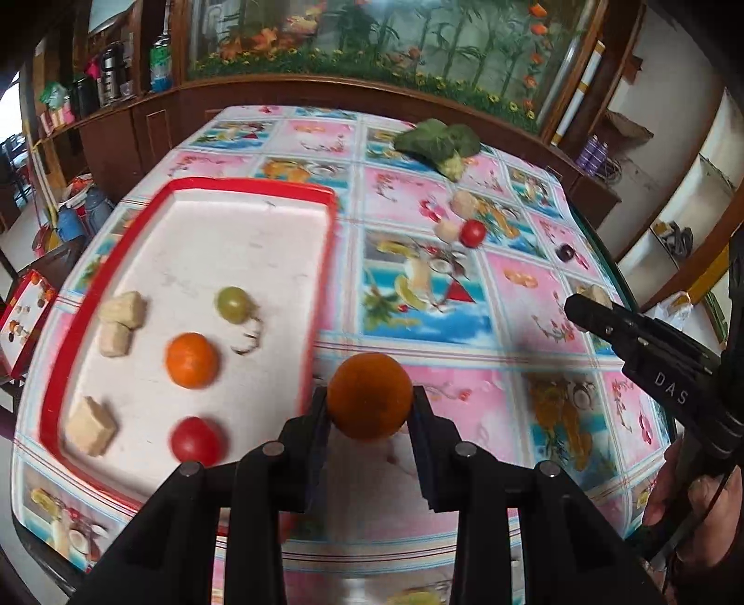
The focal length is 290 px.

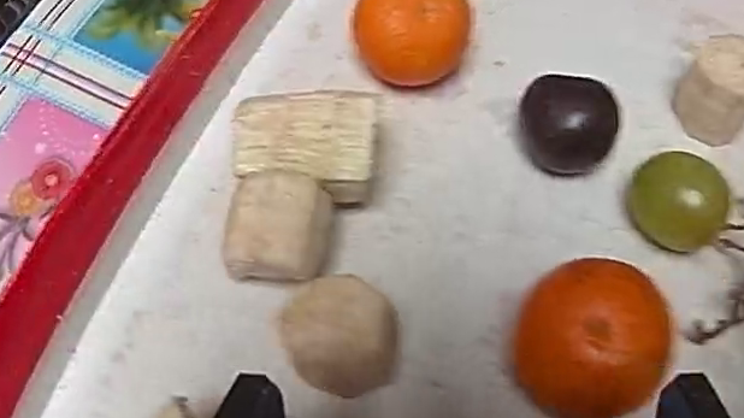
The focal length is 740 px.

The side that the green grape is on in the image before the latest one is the left.
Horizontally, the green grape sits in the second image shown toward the right.
